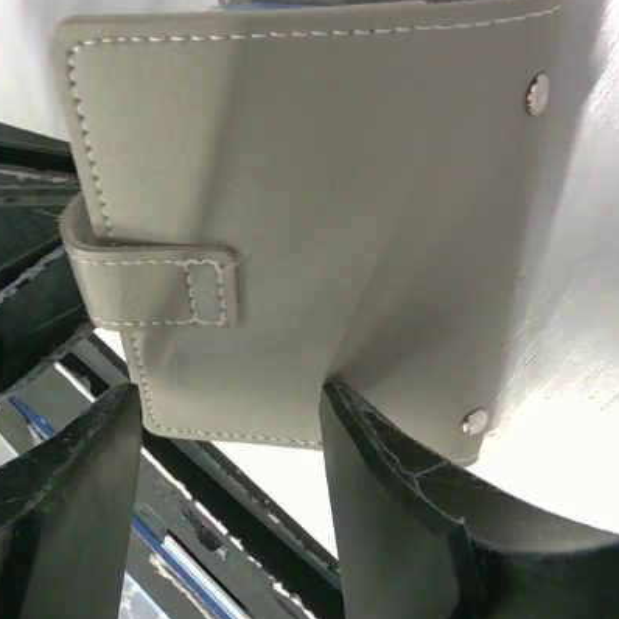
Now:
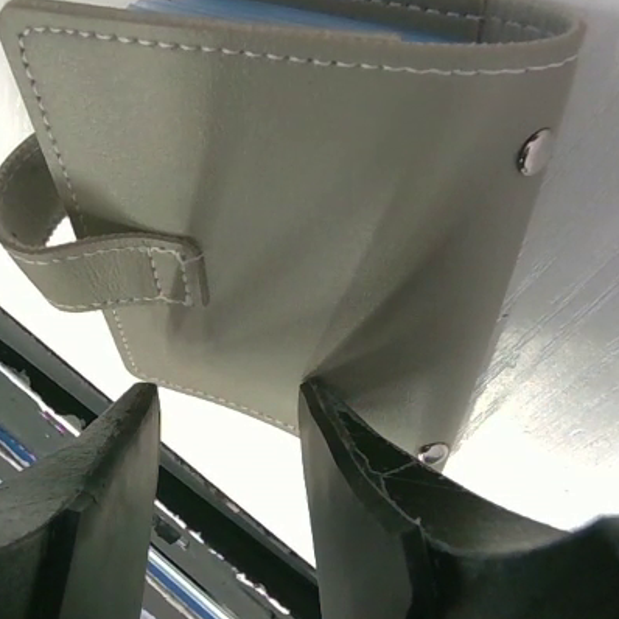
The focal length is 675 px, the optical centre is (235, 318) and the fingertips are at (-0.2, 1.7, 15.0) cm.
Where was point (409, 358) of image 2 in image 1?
[436, 328]
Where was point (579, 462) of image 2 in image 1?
[597, 426]
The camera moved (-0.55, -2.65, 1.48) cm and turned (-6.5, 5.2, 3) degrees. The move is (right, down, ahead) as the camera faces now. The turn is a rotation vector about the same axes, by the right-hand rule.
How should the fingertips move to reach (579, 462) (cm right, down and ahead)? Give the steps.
In image 1: (597, 426)
Lens distortion: small
Corrected for the turn = (597, 426) rotated by (6.5, -5.2, -3) degrees = (521, 329)
Disparity in y = 329 - 462 = -133 px
Pixels from centre = 329 - 318 = 11 px
Depth = (focal length * move down - pixels from centre * move ahead) / disparity = (675 * (-2.65) - 11 * 1.48) / (-133) = (-1788.75 - 16.28) / (-133) = -1805.03 / (-133) = 13.6 cm
Right of the camera = (x - centre x) * depth / focal length = (579 - 235) * 13.6 / 675 = 6.9 cm
Down from the camera = (y - centre y) * depth / focal length = (462 - 318) * 13.6 / 675 = 2.9 cm
From the fingertips = (right, down, depth) - fingertips = (6.9, 2.9, 13.6) - (-0.2, 1.7, 15.0) = (7.1, 1.2, -1.4) cm
Would closing now pinch that exact spot? no
